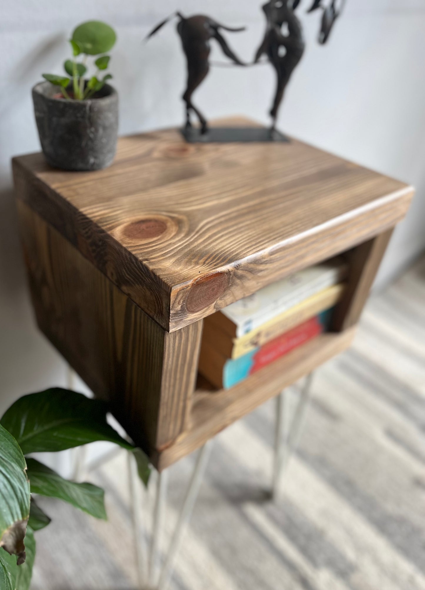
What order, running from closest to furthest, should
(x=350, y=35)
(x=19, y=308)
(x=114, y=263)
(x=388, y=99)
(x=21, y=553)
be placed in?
1. (x=21, y=553)
2. (x=114, y=263)
3. (x=19, y=308)
4. (x=350, y=35)
5. (x=388, y=99)

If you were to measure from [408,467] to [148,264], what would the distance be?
1137 mm

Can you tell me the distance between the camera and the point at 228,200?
1.79 feet

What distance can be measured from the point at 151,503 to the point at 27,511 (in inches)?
32.4

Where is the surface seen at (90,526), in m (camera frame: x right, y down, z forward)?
(-0.28, 0.53, 1.06)

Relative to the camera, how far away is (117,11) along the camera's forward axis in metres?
0.65

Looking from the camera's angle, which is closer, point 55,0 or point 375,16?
point 55,0

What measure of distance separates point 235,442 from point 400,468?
1.48 feet

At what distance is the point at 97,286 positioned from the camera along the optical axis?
21.1 inches

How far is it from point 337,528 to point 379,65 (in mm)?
1173

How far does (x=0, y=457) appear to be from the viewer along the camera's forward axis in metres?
0.38

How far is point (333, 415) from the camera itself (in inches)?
54.0

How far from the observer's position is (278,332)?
0.65 metres

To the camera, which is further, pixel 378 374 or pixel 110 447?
pixel 378 374

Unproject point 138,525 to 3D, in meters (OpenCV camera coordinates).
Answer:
(-0.14, 0.43, 0.85)

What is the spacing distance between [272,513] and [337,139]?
0.98 m

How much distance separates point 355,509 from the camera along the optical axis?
114cm

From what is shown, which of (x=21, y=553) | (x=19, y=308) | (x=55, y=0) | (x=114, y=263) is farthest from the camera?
(x=19, y=308)

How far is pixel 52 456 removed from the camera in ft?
3.47

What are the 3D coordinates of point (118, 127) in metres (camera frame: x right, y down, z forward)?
(-0.13, -0.22, 0.61)

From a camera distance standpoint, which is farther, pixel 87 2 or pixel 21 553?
pixel 87 2

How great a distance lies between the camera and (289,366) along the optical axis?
71 cm

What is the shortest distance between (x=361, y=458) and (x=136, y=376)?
3.13ft
